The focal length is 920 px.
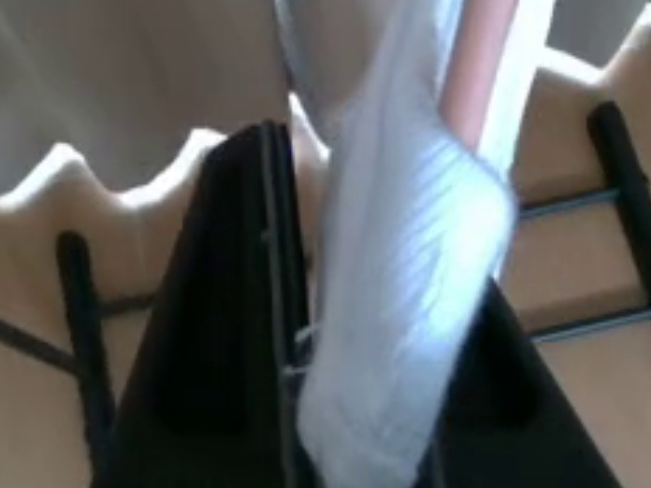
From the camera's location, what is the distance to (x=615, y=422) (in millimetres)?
1181

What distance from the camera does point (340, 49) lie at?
1.028 meters

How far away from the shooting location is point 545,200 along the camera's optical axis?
126.1 centimetres

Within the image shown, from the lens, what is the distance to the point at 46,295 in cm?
125.7

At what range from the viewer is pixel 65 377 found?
122.7 cm

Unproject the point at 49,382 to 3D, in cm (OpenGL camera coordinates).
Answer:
(-37.7, -18.8, -122.7)

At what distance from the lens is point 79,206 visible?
1292 mm

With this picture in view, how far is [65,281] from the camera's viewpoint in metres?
1.241

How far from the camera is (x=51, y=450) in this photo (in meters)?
1.202

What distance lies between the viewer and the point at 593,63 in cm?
128.0

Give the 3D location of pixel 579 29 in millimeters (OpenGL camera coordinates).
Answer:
(325, 279, -1202)

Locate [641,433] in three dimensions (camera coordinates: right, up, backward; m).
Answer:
(0.384, -0.231, -1.177)

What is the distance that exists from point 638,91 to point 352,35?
1.645 feet
